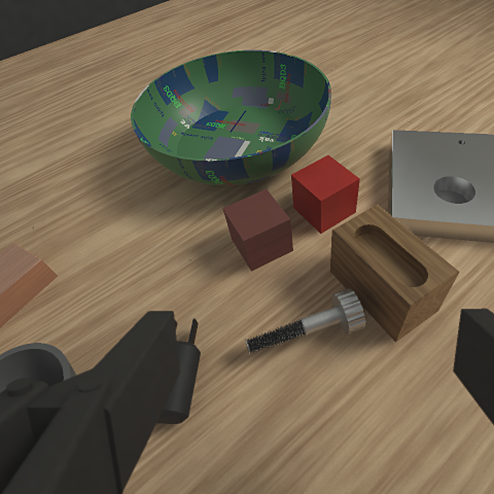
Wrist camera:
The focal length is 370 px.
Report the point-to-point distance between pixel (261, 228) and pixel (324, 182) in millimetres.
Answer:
56 mm
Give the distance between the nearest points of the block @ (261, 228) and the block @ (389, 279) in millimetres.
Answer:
30 mm
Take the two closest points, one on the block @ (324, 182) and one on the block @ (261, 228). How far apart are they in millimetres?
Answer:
21 mm
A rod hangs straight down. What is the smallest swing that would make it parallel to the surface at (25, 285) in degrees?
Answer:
0 degrees
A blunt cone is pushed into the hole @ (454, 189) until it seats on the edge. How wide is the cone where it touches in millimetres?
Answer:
28 mm
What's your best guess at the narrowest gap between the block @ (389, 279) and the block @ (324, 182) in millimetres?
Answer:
29 mm
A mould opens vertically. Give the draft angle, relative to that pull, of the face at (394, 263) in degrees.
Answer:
90 degrees
